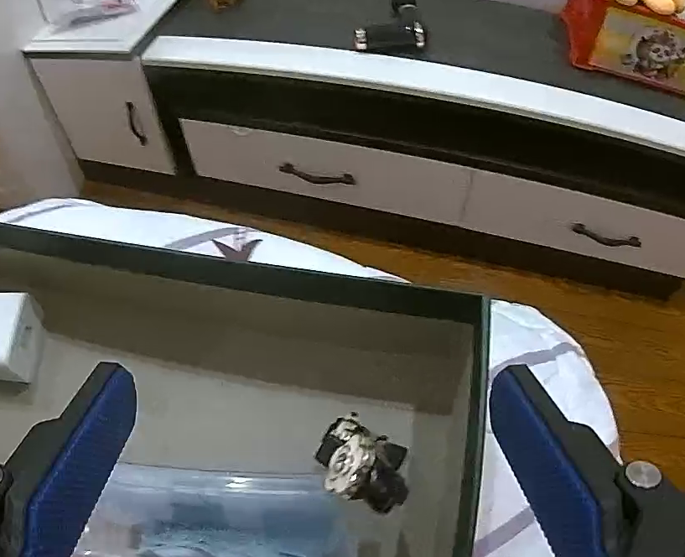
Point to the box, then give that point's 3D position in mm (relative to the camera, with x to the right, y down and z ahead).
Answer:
[203, 261], at (-51, -6, 185)

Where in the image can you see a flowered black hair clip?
(362, 464)

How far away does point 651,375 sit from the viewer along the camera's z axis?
36.72 inches

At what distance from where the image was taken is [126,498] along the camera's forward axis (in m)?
0.132

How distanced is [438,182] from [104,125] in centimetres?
73.2

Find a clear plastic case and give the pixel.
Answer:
[220, 525]

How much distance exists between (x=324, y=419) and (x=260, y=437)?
27 millimetres

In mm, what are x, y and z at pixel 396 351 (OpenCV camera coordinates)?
(21, 28, 198)

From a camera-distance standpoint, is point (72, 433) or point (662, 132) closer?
point (72, 433)

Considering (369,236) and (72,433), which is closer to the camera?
(72,433)

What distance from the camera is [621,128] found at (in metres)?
0.745

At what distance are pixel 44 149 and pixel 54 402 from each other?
1.067 metres

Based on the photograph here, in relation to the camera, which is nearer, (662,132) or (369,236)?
(662,132)

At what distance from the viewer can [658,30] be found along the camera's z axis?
708 mm

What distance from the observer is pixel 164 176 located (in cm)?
114.6

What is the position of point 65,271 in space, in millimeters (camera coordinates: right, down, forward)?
(-122, -1, 205)

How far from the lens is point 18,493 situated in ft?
0.215

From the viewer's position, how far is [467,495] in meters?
0.145

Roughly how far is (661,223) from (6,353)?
101.4 centimetres

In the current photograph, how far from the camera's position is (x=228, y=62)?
0.833 m
